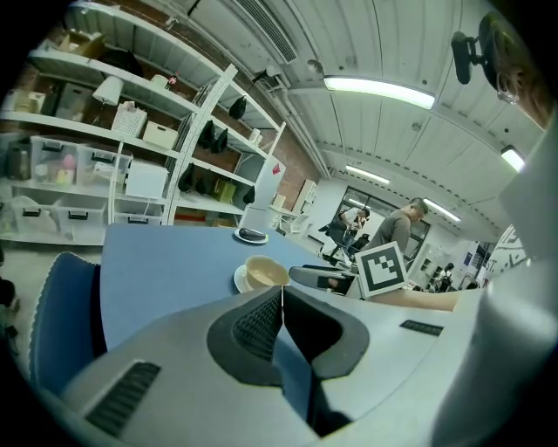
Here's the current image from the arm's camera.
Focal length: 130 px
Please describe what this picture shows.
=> A wide-angle view from a gripper shows a blue tabletop with dishware on it, tall storage shelves on the left, and people in the background of a brightly lit workspace.
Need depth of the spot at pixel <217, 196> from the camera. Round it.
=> 6 ft.
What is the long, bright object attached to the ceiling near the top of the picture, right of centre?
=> A ceiling light.
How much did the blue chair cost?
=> The photo cannot show its price.
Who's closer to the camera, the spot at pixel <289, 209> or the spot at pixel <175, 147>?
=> The spot at pixel <175, 147>.
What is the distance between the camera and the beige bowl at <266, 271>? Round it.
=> 1 ft.
